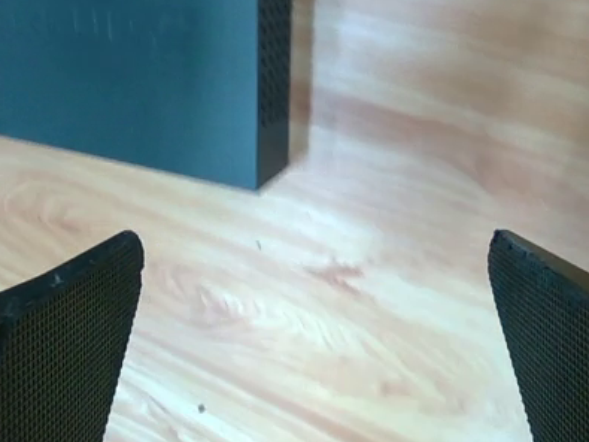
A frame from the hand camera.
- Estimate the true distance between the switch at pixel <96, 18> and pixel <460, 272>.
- The distance is about 15.2 centimetres.
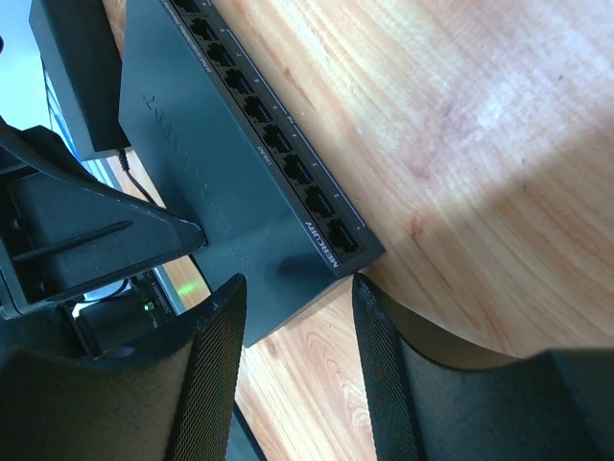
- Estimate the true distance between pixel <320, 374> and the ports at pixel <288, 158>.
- The distance is about 11.9 centimetres.
